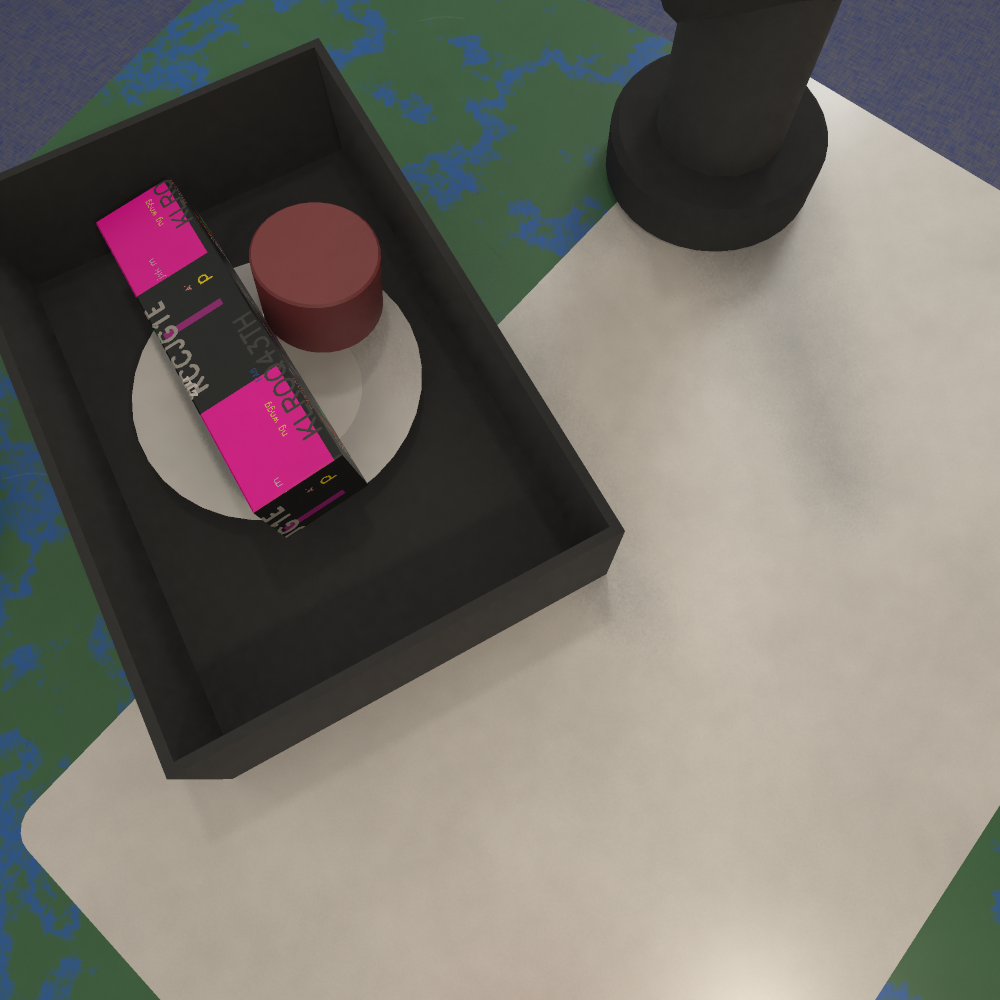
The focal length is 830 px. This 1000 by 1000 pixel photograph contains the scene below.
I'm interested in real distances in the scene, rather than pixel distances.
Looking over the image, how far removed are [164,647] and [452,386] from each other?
0.190m

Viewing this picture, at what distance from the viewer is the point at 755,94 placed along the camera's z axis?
38.7 cm

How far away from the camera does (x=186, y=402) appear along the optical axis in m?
0.430

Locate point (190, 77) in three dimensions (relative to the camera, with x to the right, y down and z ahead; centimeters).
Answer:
(-19.2, -26.2, 51.4)

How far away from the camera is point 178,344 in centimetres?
38.4

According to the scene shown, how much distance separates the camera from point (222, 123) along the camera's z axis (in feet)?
1.422

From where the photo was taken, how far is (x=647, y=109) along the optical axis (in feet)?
1.491

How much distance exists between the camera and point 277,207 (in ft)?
1.567

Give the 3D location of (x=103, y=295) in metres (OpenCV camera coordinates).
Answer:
(-0.221, -0.114, 0.461)

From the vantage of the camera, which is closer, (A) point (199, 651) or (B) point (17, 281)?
(A) point (199, 651)

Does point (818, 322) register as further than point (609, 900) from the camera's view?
Yes

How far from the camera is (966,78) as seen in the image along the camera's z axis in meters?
1.489

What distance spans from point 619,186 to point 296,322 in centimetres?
19.9

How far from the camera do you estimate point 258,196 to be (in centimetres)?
48.0

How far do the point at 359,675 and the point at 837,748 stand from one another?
22.2 centimetres

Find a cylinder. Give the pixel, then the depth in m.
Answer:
[318, 276], 0.386 m

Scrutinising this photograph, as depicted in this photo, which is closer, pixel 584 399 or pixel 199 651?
pixel 199 651

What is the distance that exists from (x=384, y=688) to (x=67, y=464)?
172 millimetres
